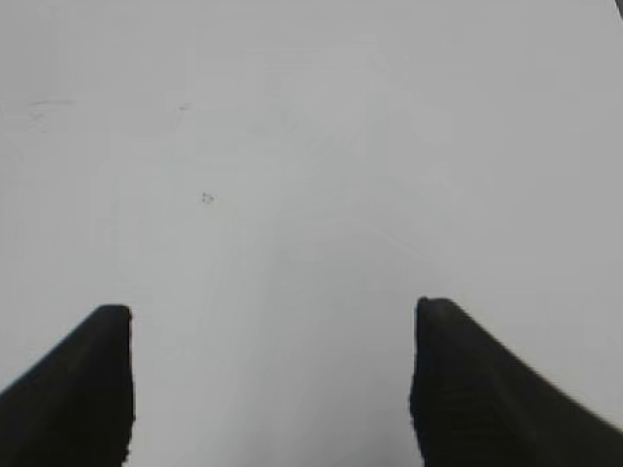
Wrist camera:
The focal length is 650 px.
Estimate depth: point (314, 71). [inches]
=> 19 in
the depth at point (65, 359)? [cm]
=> 9 cm
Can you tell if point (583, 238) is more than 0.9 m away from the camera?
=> no
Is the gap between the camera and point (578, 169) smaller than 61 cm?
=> yes
